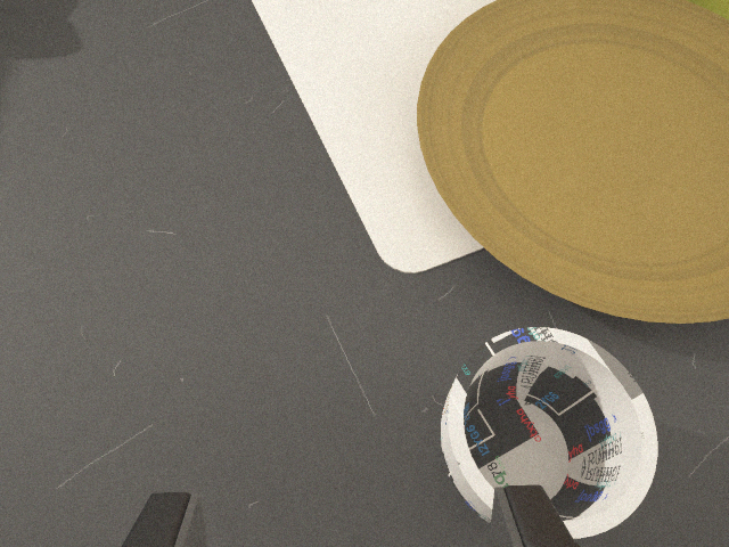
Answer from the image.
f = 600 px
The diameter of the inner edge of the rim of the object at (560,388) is 5.0 cm.
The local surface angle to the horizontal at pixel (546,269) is 21 degrees.
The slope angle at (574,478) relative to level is 69 degrees.
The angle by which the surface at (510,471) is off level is 0 degrees.
